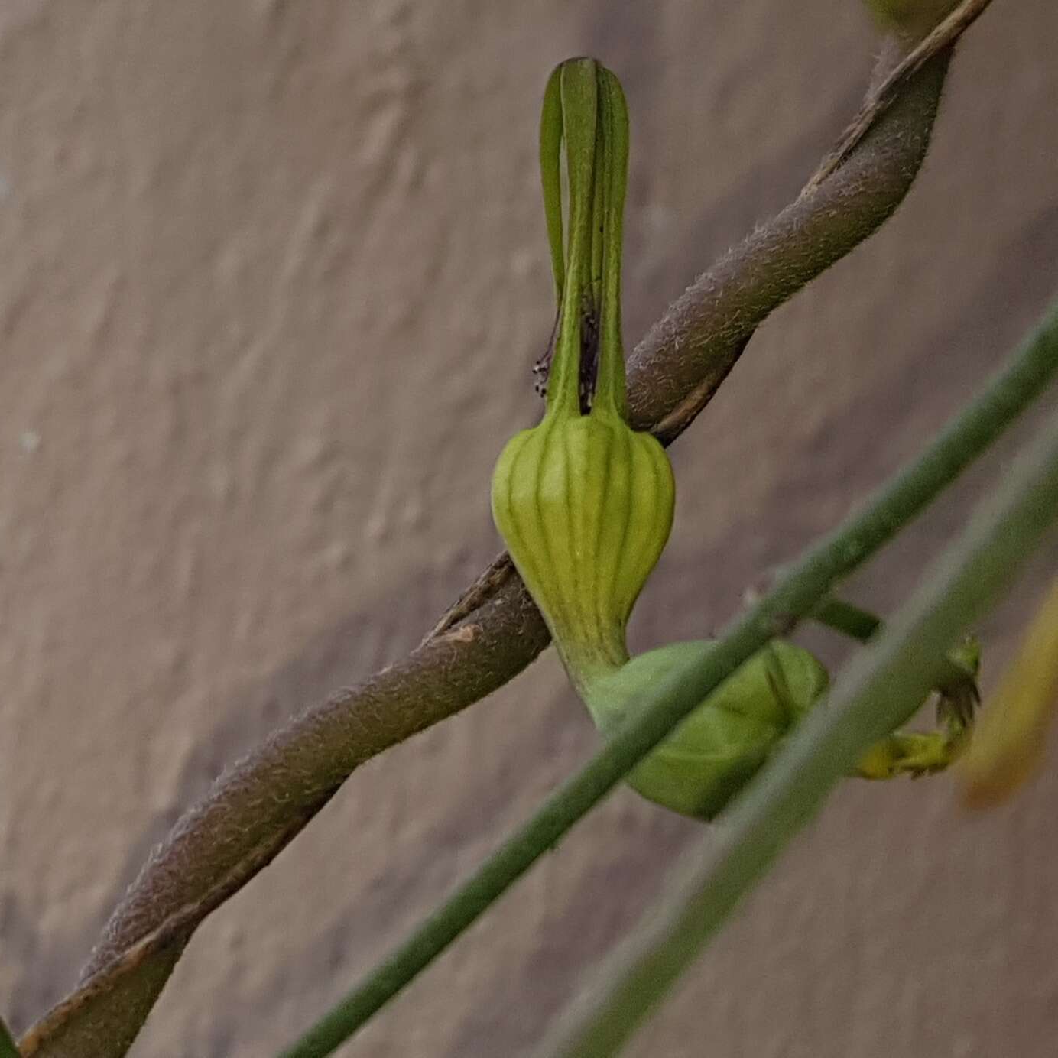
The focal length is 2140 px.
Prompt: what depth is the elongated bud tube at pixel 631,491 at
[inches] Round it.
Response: Around 4 in.

